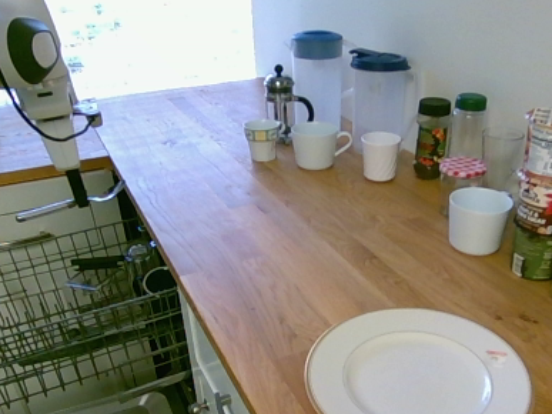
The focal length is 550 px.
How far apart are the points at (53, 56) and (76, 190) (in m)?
0.240
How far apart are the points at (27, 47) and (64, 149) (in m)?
0.152
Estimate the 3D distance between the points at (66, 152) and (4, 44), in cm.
16.8
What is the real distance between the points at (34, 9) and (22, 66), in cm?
11.4
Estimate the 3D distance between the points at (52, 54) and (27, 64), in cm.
5.7
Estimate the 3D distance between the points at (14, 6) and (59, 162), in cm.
21.5
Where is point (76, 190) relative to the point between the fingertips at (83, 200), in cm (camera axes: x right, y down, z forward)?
-0.1, -1.4, -2.6
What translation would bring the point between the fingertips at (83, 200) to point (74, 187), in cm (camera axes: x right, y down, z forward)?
-0.1, -1.8, -3.0
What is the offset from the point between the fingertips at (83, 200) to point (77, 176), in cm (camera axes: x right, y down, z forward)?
0.9, -3.6, -4.1
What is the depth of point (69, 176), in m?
0.938
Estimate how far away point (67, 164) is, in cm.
85.2
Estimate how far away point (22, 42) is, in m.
0.729
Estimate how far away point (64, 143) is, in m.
0.837
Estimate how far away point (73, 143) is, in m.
0.842
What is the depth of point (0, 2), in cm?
75.0
